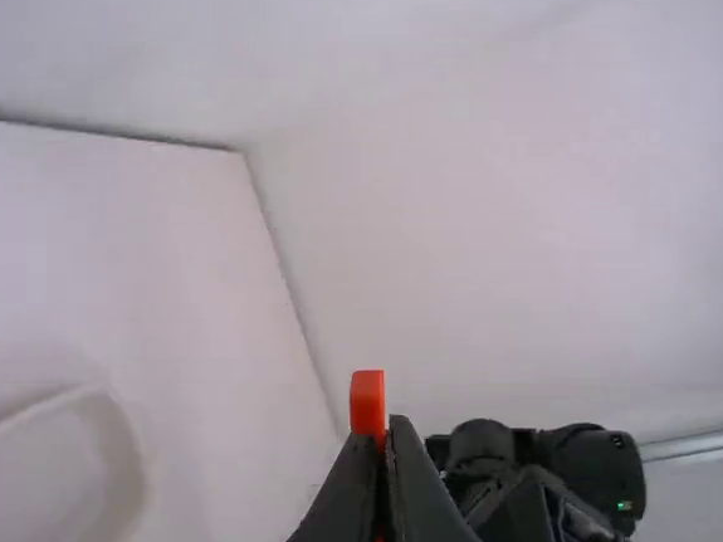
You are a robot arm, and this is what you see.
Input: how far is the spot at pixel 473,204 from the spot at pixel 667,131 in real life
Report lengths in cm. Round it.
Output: approximately 35 centimeters
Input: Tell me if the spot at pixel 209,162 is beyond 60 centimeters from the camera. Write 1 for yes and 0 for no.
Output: 1
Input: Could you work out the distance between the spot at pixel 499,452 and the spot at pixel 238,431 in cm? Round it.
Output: approximately 49 centimeters
